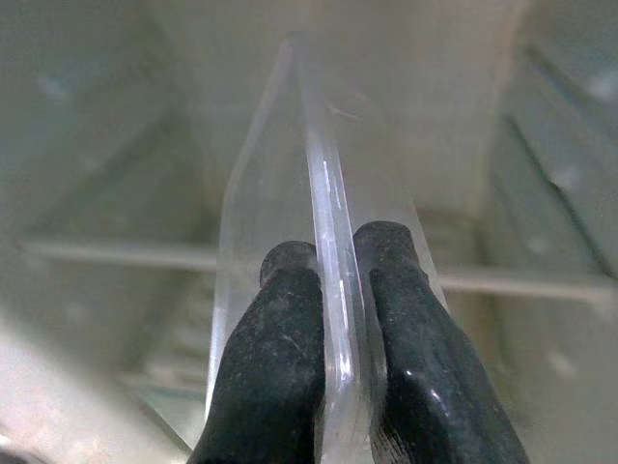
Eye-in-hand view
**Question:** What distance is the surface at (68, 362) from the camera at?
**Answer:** 286 mm from the camera.

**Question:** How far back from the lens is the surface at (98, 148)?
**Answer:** I'd say 293 mm.

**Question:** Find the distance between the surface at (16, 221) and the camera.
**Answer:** Around 236 mm.

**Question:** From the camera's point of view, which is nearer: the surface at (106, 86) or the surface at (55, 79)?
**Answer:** The surface at (55, 79).

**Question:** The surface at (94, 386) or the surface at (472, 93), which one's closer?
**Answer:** Should be the surface at (94, 386).

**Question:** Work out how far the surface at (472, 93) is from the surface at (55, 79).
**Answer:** approx 346 mm

